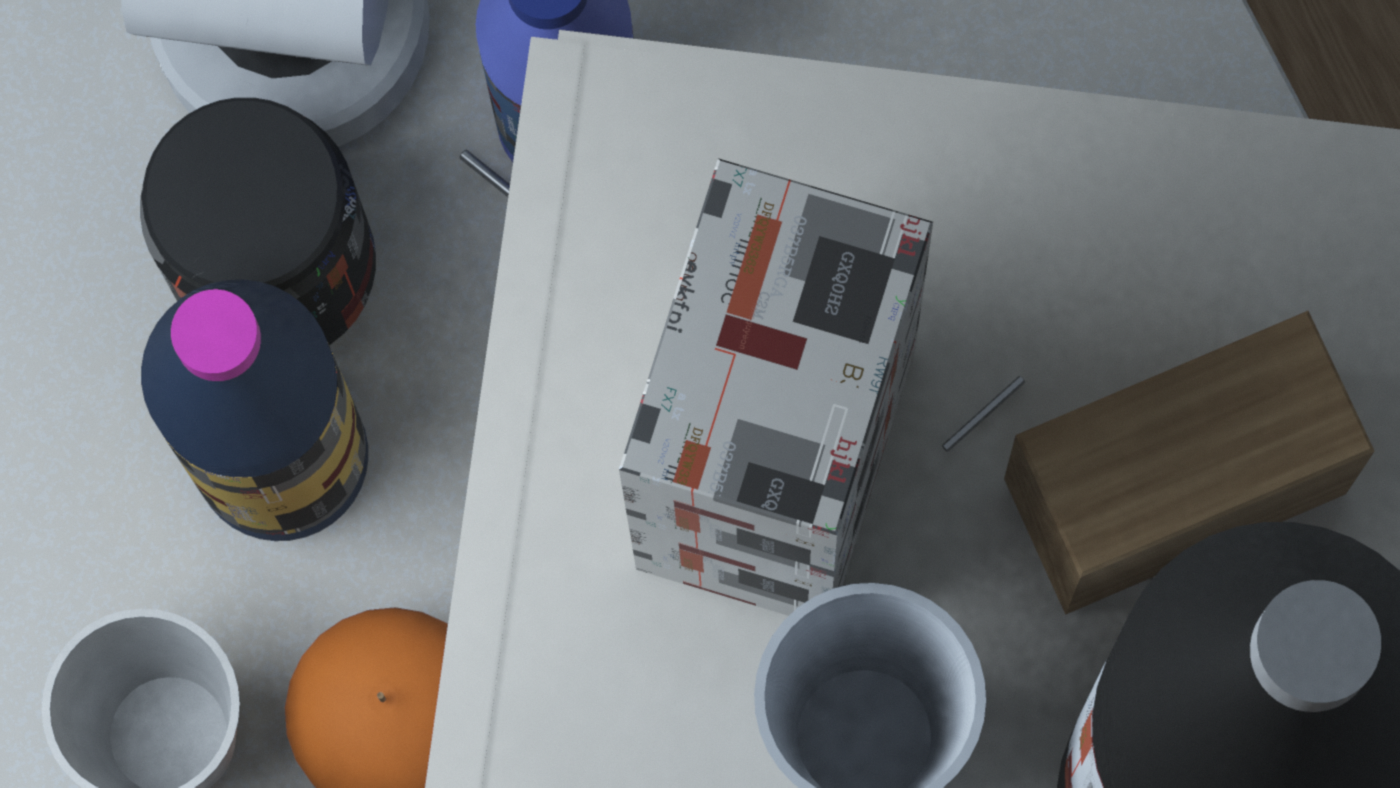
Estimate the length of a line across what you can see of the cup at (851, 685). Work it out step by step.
Actual size ≈ 6.7 cm
Opposite edges: (755, 685), (984, 685)
Size in pixels = 984 - 755 = 229 px
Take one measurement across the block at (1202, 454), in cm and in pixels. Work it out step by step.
Actual size ≈ 11.0 cm
Opposite edges: (1027, 530), (1347, 393)
Size in pixels = √((1347 - 1027)² + (530 - 393)²) = 348 px
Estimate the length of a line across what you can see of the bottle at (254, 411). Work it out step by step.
Actual size ≈ 6.7 cm
Opposite edges: (178, 459), (335, 361)
Size in pixels = √((335 - 178)² + (459 - 361)²) = 185 px
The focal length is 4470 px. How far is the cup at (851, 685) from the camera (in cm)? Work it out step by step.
Depth = focal length × actual size / size in pixels = 4470 × 6.7 / 229 = 130.8 cm
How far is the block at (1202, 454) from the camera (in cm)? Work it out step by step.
Depth = focal length × actual size / size in pixels = 4470 × 11.0 / 348 = 141.3 cm
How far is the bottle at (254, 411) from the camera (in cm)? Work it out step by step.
Depth = focal length × actual size / size in pixels = 4470 × 6.7 / 185 = 161.9 cm
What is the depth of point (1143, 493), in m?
1.33
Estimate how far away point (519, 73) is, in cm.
166.4
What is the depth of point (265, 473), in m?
1.64
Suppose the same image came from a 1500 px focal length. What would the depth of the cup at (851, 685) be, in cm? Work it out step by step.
Depth = focal length × actual size / size in pixels = 1500 × 6.7 / 229 = 43.9 cm
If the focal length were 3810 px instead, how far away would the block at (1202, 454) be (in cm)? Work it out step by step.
Depth = focal length × actual size / size in pixels = 3810 × 11.0 / 348 = 120.4 cm
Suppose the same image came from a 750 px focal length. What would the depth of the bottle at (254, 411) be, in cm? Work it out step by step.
Depth = focal length × actual size / size in pixels = 750 × 6.7 / 185 = 27.2 cm
